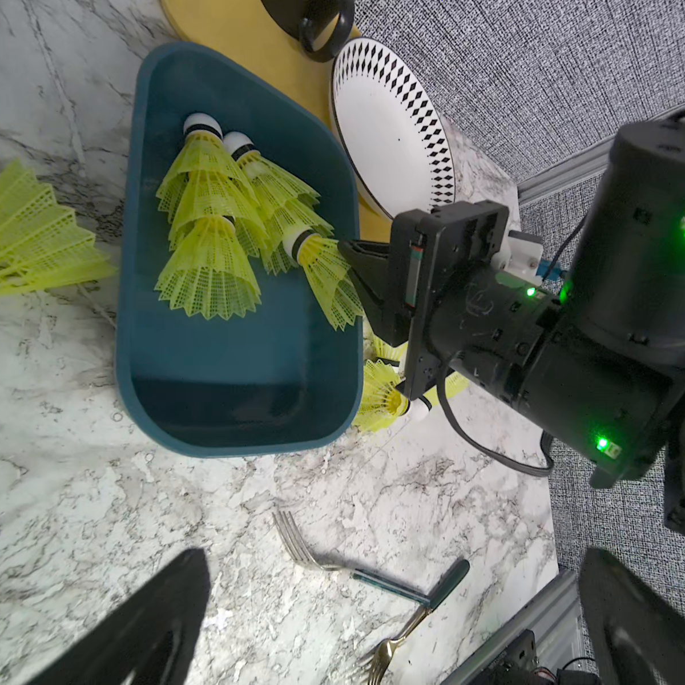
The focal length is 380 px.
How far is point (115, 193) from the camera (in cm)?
25.3
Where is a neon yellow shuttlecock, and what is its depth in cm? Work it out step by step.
Position in the image: (206, 283)
Opposite edges: (160, 295), (246, 256)
Size in pixels = √((246 − 160)² + (295 − 256)²) = 94 px
Real size ≈ 5.7 cm
Depth = focal length × real size ÷ size in pixels = 380 × 5.7 ÷ 94 = 23.0 cm
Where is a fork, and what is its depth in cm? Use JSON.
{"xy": [297, 548], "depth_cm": 30.4}
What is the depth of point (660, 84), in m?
0.615
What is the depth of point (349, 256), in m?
0.222
